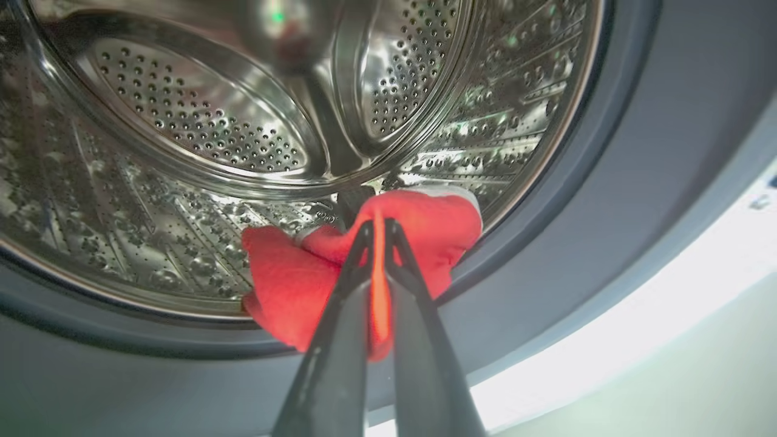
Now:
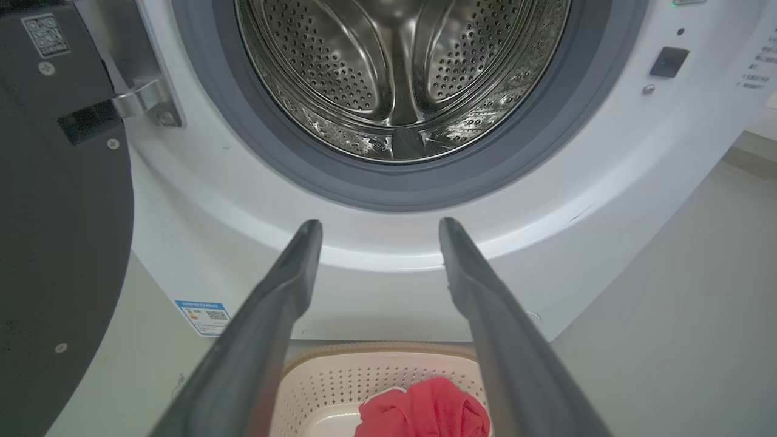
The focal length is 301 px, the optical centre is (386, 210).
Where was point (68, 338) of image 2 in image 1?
out of view
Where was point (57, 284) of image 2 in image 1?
out of view
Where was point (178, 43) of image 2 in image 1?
out of view
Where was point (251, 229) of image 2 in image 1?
out of view
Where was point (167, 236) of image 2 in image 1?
out of view
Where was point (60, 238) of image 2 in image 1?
out of view
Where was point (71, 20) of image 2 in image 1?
out of view
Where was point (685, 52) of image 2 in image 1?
out of view
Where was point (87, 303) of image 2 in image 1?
out of view
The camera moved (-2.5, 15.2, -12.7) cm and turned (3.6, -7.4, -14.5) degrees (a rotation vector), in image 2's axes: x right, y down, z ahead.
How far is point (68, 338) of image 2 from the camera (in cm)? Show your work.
In image 1: out of view, so can't triangulate
Estimated depth ≈ 20.7 cm
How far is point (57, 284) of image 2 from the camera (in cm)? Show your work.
In image 1: out of view, so can't triangulate
Estimated depth ≈ 19.1 cm
